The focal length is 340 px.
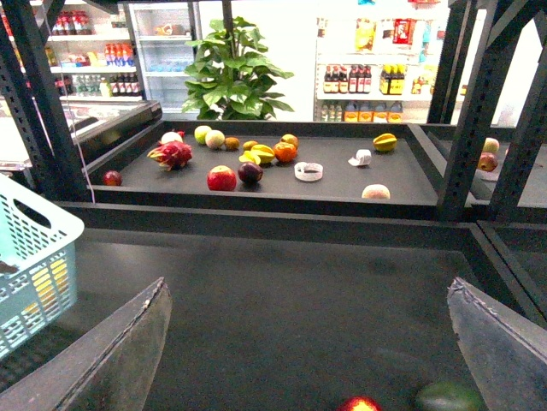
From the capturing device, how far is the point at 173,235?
35.66 inches

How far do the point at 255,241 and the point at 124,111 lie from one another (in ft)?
3.102

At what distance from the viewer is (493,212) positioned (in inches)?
32.70

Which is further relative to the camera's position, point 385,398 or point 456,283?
point 385,398

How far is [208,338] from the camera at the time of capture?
2.065 ft

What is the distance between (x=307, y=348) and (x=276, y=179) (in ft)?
2.228

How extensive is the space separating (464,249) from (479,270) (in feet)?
0.252

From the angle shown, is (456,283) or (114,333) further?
(456,283)

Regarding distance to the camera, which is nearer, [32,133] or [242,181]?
[32,133]

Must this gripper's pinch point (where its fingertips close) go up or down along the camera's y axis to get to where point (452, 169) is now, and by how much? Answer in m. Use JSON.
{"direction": "up", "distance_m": 0.115}

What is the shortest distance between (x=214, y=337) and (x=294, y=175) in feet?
2.307

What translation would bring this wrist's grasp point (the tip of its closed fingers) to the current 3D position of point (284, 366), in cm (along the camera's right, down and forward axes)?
(0.9, 24.5, 48.0)

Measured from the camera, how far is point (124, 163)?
1.282 metres

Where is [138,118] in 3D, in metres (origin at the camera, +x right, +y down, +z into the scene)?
(-0.572, -0.385, 1.433)

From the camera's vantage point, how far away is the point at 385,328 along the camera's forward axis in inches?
25.24

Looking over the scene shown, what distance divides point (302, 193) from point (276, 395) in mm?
664

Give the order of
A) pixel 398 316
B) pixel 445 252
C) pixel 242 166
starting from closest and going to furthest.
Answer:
1. pixel 398 316
2. pixel 445 252
3. pixel 242 166

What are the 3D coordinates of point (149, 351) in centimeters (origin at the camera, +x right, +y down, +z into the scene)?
(-3.1, 3.5, 8.4)

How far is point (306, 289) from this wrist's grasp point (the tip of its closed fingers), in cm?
64.9

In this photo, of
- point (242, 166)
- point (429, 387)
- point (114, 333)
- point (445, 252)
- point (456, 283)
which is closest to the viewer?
point (114, 333)

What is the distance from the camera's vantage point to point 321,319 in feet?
2.172

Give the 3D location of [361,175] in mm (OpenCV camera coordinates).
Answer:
(306, -119, 1197)

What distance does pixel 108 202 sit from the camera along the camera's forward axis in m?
0.995

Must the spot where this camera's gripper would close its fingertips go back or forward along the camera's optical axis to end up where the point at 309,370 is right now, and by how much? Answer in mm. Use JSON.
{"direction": "forward", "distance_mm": 471}

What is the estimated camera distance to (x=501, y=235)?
2.646 feet

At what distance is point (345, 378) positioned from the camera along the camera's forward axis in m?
0.558

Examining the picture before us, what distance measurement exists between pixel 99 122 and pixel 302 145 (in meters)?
0.806
